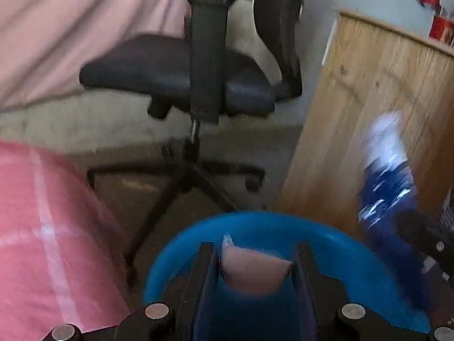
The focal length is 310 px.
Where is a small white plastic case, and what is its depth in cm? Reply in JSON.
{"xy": [253, 274], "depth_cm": 11.6}
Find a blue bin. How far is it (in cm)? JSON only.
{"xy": [276, 231], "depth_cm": 34.5}
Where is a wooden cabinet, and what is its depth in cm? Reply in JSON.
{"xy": [375, 109], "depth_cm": 59.9}
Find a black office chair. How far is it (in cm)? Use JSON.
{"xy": [199, 73], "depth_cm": 50.9}
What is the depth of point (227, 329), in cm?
39.8
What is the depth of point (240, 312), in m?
0.389
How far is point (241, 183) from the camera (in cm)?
119.7
